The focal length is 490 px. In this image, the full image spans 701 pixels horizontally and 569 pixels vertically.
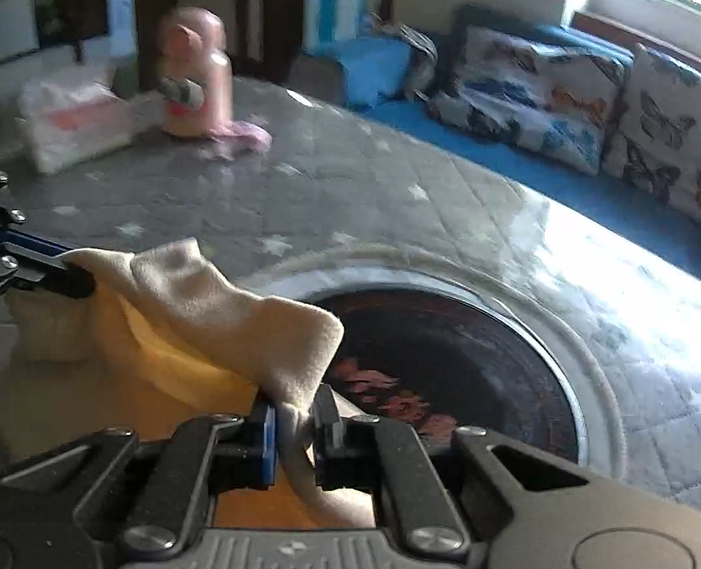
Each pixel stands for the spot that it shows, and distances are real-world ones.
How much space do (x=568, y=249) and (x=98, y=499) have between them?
0.472m

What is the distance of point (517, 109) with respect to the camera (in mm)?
1484

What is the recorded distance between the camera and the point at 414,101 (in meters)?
1.637

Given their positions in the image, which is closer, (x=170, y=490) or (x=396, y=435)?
(x=170, y=490)

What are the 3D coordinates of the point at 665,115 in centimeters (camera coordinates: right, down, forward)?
(106.6, -54.6, 130.7)

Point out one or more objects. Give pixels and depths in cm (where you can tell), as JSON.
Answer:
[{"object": "garment", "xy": [214, 330]}, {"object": "butterfly-cushion sofa", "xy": [620, 127], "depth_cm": 142.4}, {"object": "tissue pack", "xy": [76, 127], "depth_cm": 46.7}, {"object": "round dark inset", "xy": [456, 369], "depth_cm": 32.6}]

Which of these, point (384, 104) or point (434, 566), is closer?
point (434, 566)

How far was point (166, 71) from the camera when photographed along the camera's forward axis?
19.77 inches

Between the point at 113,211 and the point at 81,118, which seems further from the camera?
the point at 81,118

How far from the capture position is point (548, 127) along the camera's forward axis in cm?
144.3

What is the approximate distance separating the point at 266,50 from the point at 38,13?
2.874 metres

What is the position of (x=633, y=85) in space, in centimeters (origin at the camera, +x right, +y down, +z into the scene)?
(99.0, -66.4, 136.5)

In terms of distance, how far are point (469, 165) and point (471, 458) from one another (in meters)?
0.527

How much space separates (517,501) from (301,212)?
15.73 inches

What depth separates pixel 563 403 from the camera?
30.9 cm

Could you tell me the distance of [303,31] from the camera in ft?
8.553

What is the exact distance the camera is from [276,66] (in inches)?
103.74

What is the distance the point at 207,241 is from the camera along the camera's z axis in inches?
15.67
